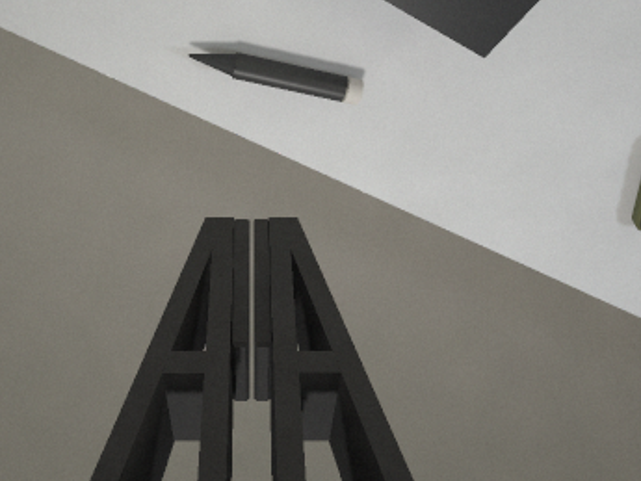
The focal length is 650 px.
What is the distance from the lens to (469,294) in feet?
6.052

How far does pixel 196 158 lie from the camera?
146.6cm

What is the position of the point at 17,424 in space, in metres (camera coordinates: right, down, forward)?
(-1.114, 0.670, 2.389)

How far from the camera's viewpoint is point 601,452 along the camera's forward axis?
8.243ft

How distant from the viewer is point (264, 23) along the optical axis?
0.975 feet

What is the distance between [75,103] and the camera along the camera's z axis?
1341 mm

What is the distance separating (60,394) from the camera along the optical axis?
2234mm

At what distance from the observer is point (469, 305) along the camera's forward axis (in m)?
1.881

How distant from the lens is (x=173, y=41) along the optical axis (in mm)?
303

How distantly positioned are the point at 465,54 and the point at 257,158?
1180mm

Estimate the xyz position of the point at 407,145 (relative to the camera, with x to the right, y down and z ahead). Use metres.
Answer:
(0.046, -0.052, 0.355)
